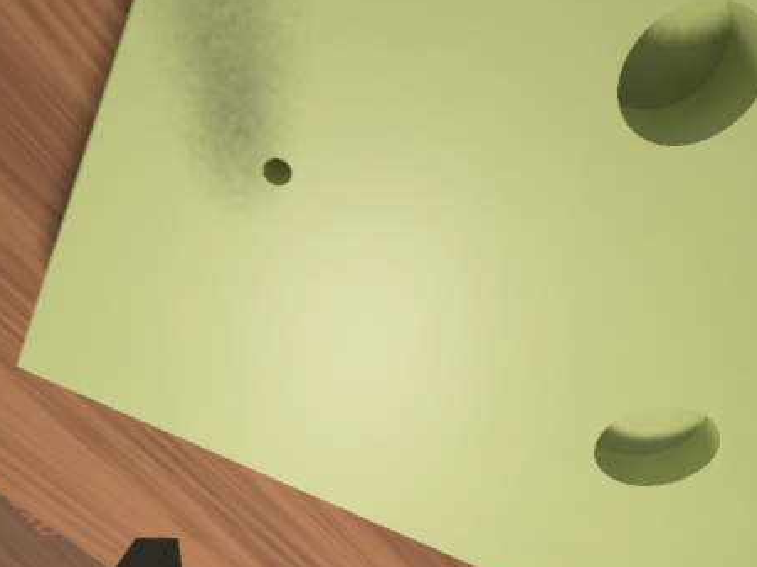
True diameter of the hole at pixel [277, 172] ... 5 millimeters
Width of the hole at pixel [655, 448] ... 25 millimeters
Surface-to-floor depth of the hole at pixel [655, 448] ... 9 millimeters
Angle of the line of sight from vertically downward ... 34°
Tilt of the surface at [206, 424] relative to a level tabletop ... 0°
